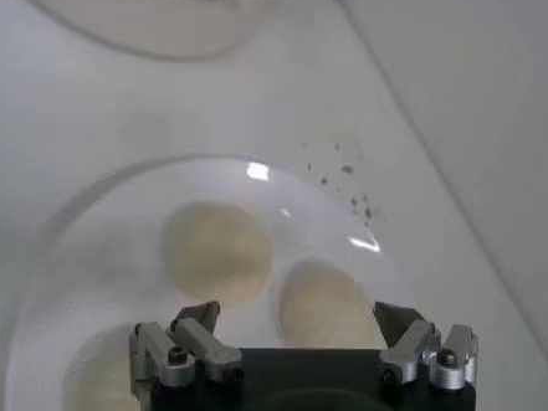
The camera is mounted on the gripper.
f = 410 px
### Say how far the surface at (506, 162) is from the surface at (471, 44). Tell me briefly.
Roughly 14.4cm in a straight line.

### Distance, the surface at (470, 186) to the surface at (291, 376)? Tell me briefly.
Estimated: 42.3cm.

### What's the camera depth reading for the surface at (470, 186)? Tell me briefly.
Approximately 49.1cm.

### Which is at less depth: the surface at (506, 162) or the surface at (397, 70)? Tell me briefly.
The surface at (506, 162), it seems.

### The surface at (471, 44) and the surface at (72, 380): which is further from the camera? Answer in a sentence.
The surface at (471, 44) sits farther back.

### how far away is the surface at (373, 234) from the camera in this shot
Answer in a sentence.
That's 40.4cm.

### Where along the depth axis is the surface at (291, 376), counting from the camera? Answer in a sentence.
Its depth is about 14.8cm.

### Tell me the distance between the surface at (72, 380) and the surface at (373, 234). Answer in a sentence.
They're about 28.3cm apart.

